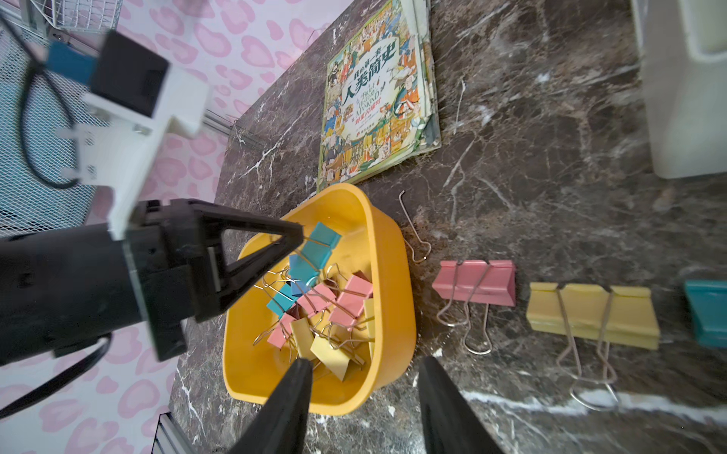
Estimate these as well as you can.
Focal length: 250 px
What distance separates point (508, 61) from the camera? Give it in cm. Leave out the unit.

21.3

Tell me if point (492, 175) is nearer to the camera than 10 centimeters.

No.

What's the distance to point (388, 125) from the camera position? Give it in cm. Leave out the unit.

27.9

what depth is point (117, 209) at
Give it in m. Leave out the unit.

0.129

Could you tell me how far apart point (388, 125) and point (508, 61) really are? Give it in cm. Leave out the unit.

11.7

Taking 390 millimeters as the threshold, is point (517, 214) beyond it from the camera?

No.

